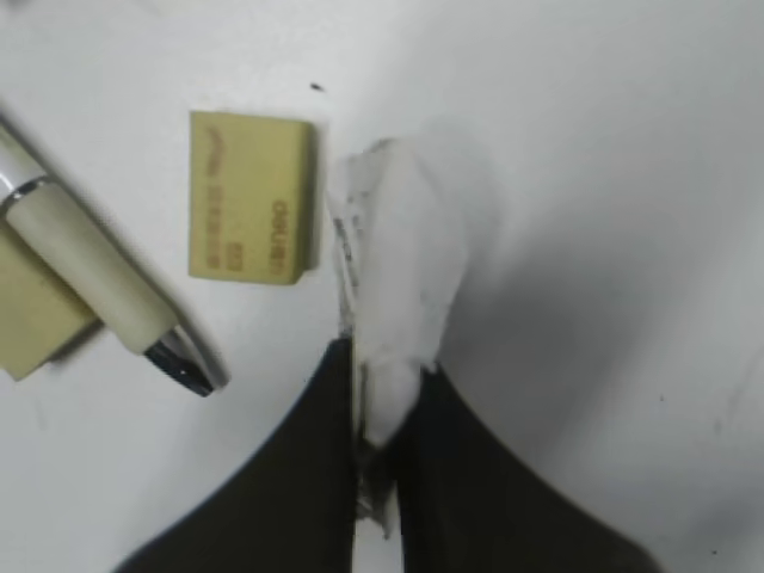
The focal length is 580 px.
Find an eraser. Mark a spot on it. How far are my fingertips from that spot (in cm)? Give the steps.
Where the fingertips would meet: at (379, 387), depth ≈ 12.1 cm
Eraser: at (253, 164), depth ≈ 10.5 cm
Ahead = object depth − fingertip depth = 10.5 − 12.1 = -1.6 cm
Right of the fingertips ≈ -2.2 cm
Down from the fingertips ≈ -4.4 cm
Distance = √(ahead² + right² + down²) = √((-1.6)² + (-2.2)² + (-4.4)²) = 5.2 cm
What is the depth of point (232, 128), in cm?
10.4
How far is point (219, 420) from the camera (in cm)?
13.2
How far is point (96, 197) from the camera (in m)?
0.120
